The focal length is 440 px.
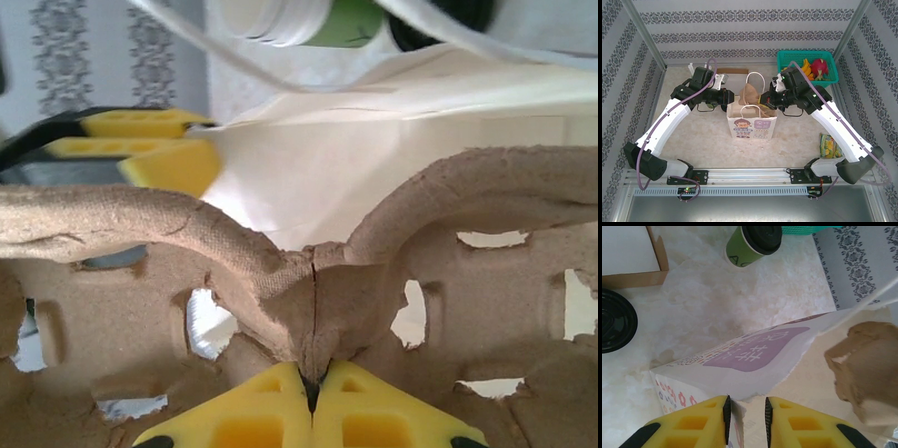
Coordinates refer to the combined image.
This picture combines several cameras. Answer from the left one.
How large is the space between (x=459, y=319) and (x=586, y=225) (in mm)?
37

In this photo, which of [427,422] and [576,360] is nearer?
[427,422]

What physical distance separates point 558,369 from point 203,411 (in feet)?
0.309

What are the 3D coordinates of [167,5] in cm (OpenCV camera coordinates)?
(-21.6, -36.0, 71.8)

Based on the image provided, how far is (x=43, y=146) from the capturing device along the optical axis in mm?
193

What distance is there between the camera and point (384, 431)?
0.071m

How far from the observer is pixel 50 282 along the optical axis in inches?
4.28

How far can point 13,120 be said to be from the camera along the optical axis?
0.605 meters

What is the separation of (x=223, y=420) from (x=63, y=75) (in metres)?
0.702

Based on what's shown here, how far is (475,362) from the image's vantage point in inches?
4.41

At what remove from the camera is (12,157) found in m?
0.176

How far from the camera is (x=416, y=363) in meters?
0.110

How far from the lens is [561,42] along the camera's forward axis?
0.315 metres

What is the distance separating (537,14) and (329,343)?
34.8 centimetres

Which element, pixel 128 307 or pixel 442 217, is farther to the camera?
pixel 128 307

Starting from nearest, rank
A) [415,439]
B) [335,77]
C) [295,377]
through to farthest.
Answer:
[415,439] → [295,377] → [335,77]

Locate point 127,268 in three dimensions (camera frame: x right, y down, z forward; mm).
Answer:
(-41, 11, 106)

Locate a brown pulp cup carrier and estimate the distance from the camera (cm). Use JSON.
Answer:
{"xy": [322, 285], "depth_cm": 9.0}
